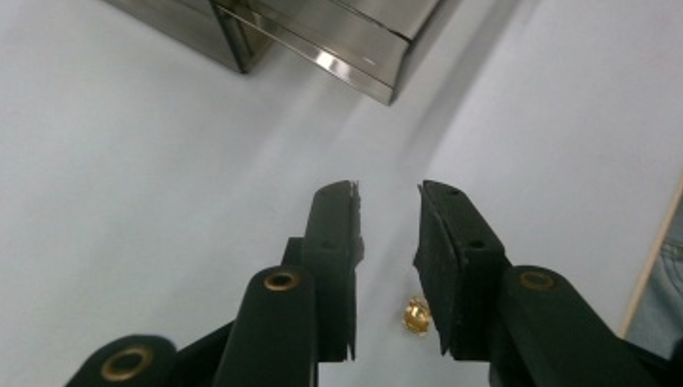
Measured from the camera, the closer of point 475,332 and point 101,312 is point 475,332.
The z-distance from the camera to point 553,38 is 7.4 inches.
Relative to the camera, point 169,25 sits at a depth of 7.1 inches.
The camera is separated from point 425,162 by 6.7 inches.
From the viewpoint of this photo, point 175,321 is 6.0 inches away.
